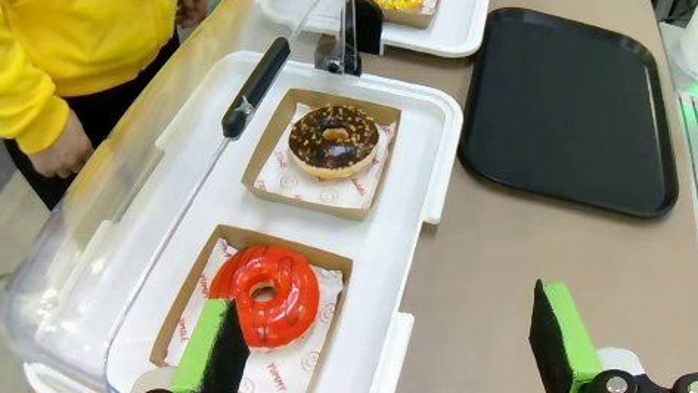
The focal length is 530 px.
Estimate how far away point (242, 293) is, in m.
0.42
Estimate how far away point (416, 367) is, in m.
0.42
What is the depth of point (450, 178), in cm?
55.9
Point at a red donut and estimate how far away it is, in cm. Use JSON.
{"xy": [278, 319], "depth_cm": 40.8}
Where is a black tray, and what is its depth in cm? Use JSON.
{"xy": [567, 113], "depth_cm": 62.6}
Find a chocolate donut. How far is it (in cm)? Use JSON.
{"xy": [334, 141], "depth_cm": 54.6}
